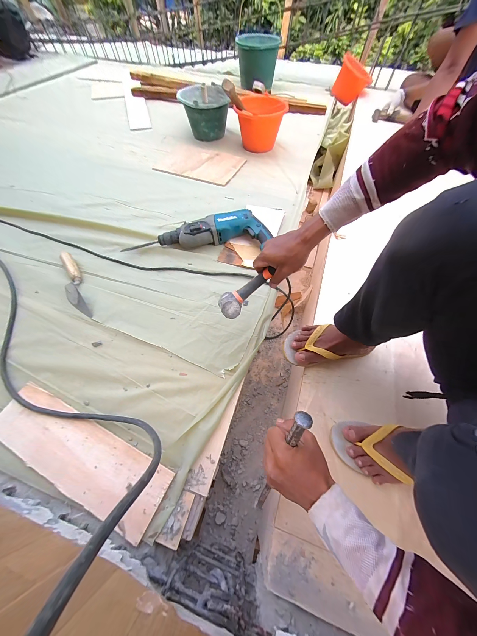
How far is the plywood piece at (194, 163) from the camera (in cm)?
105.2
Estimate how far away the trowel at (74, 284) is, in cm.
67.8
